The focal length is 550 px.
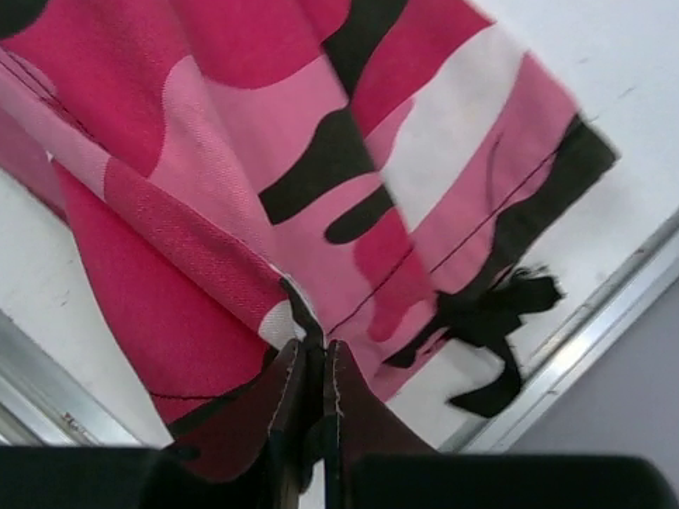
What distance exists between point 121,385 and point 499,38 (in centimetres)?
22.9

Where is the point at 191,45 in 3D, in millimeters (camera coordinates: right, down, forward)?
(-60, -85, 230)

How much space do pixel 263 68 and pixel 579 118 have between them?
13.7cm

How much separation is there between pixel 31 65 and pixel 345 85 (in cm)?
12.8

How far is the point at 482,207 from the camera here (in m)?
0.244

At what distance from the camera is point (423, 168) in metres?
0.243

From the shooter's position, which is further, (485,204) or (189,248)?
(485,204)

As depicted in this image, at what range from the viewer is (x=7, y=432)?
9.86 inches

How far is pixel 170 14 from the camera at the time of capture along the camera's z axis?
0.229 meters

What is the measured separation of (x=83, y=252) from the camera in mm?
215

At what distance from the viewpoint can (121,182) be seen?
209 millimetres

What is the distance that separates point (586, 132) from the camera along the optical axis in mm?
241

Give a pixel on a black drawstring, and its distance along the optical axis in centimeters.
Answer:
(495, 314), 24.2 centimeters

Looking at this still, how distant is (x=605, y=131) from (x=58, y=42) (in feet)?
0.773

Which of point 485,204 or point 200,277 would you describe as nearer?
point 200,277

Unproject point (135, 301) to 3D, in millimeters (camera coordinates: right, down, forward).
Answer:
(-78, 18, 210)

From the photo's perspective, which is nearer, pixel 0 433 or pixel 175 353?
pixel 175 353

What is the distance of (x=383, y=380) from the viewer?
0.238m
